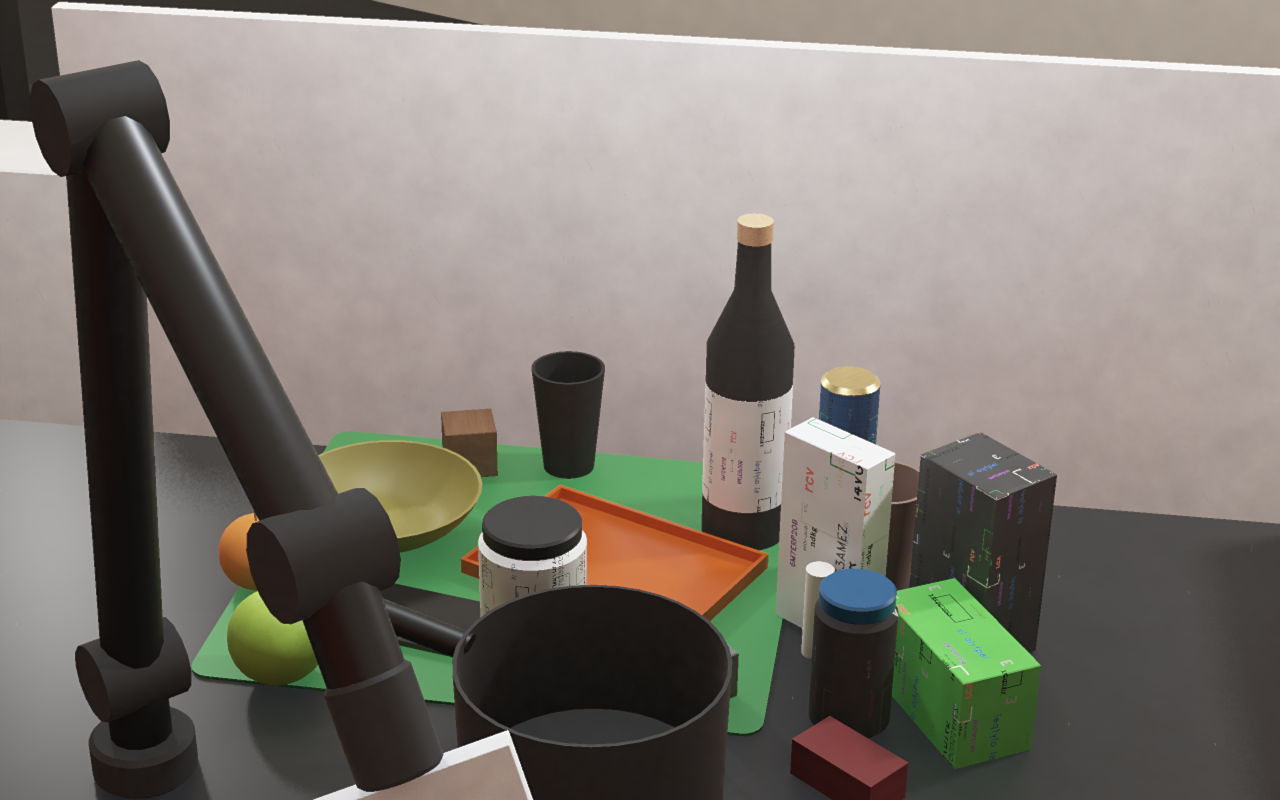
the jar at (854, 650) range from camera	1.51 m.
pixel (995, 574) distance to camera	1.59 m.
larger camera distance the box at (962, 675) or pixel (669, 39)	Pixel (669, 39).
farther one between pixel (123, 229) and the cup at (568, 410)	The cup at (568, 410).
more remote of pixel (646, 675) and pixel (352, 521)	Pixel (646, 675).
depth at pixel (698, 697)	1.52 m.
